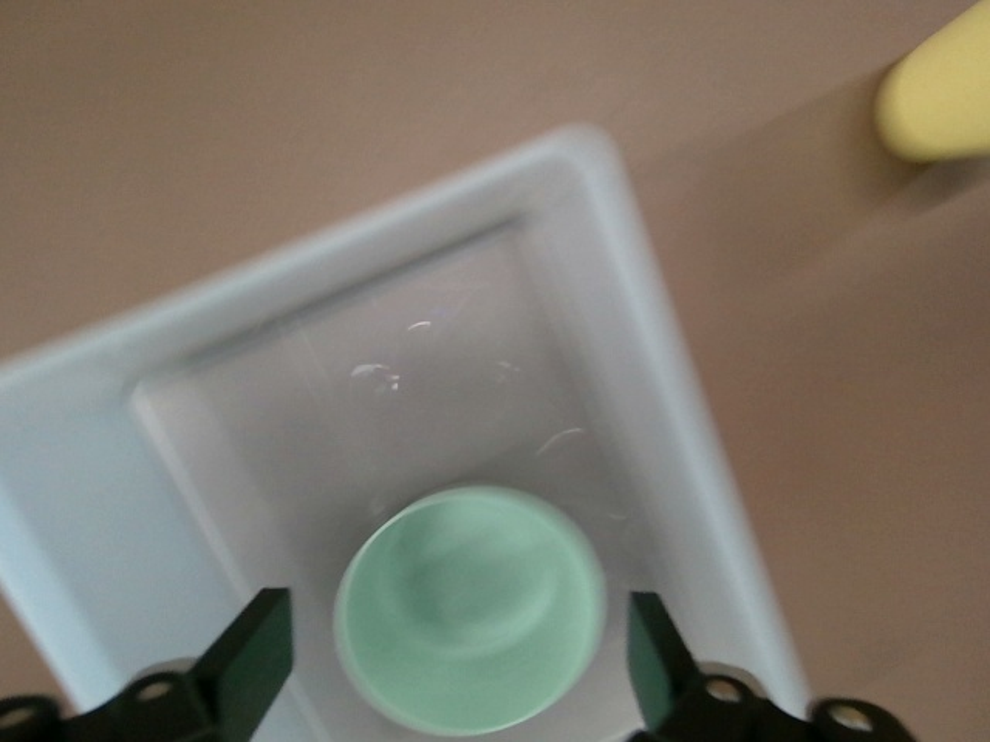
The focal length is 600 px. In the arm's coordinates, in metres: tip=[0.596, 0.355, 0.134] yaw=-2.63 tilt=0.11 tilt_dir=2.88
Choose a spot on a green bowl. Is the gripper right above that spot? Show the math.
Green bowl: pixel (469, 614)
Going straight down, the gripper lands at: (457, 451)
Error right in the picture ≈ 0.003 m
Error up in the picture ≈ -0.091 m
Picture right, in the arm's axes = (cos(yaw), sin(yaw)) = (cos(-2.63), sin(-2.63)) = (-0.872, -0.490)
Picture up, in the arm's axes = (-sin(yaw), cos(yaw)) = (0.490, -0.872)
Move = error right * picture right + error up * picture up = 0.003 * (-0.872, -0.490) + (-0.091) * (0.490, -0.872) = (-0.047, 0.078) m
New position = tip + move = (0.596, 0.355) + (-0.047, 0.078) = (0.549, 0.433) m
Length of the move = sqrt((-0.047)^2 + 0.078^2) = 0.091 m
Lined up (within 0.02 m)? 0.091 >= 0.02, so no
